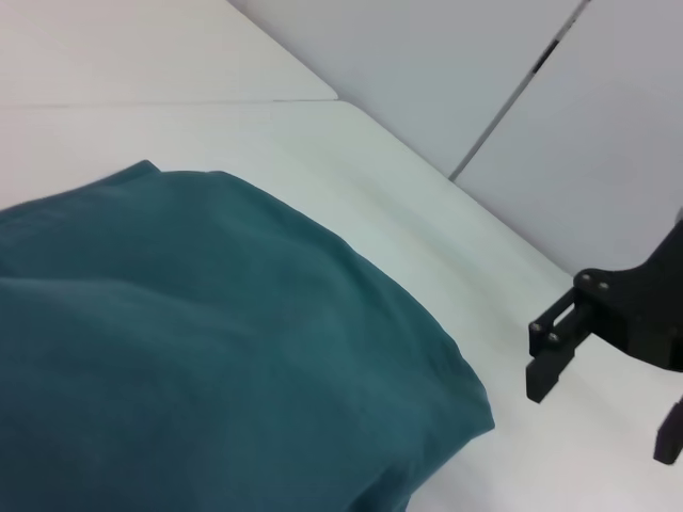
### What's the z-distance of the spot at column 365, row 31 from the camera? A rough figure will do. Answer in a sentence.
The spot at column 365, row 31 sits about 81 cm away.

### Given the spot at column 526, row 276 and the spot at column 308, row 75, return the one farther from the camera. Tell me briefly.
The spot at column 308, row 75, by depth.

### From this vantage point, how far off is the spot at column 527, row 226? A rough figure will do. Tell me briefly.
Around 79 cm.

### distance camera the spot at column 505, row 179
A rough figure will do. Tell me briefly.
About 79 cm.

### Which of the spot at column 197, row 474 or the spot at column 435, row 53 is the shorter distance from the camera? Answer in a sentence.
The spot at column 197, row 474 is nearer the lens.

